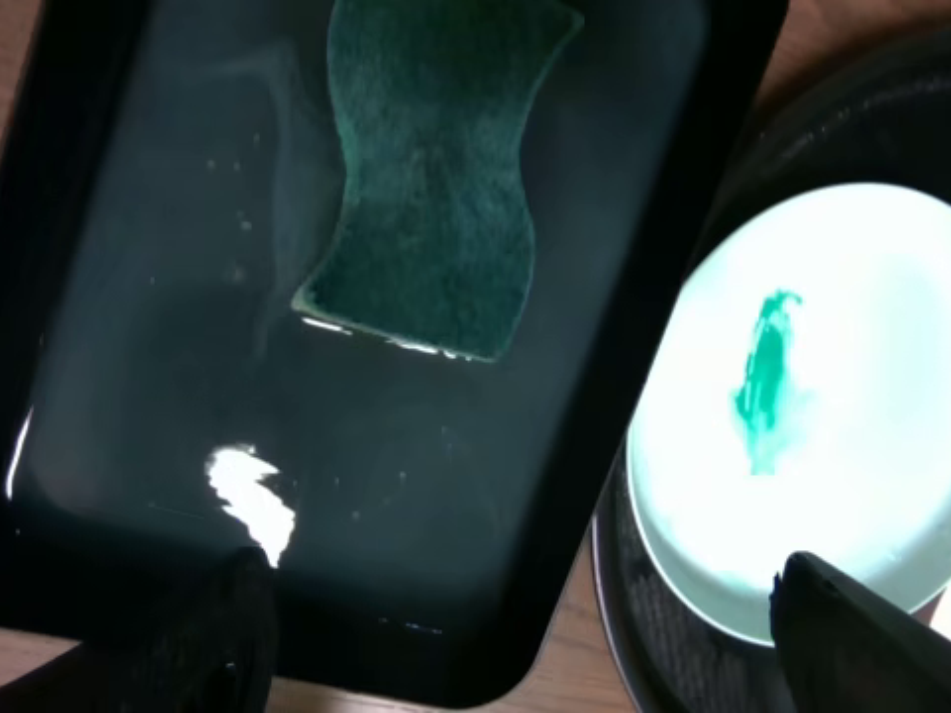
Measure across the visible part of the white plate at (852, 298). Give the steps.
Physical size ≈ 18.6 cm
Opposite edges: (754, 640), (921, 195)
Apparent size = √((921 − 754)² + (640 − 195)²) = 475 px
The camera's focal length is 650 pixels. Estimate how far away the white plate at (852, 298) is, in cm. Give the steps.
Depth = focal length × physical size ÷ apparent size = 650 × 18.6 ÷ 475 = 25.5 cm
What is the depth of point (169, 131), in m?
0.200
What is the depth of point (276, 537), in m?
0.228
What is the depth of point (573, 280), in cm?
23.7
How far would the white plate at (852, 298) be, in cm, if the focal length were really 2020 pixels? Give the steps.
Depth = focal length × physical size ÷ apparent size = 2020 × 18.6 ÷ 475 = 79.1 cm
